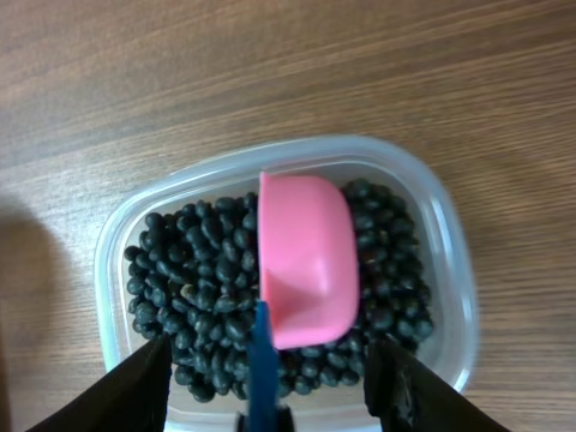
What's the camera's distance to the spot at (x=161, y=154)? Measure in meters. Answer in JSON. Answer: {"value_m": 0.258}
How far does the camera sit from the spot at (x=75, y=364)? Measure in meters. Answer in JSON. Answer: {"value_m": 0.269}
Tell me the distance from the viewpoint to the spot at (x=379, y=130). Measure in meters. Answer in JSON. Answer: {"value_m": 0.221}
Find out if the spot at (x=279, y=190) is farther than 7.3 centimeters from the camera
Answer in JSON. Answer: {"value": true}
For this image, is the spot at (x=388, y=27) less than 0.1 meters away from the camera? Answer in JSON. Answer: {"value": false}
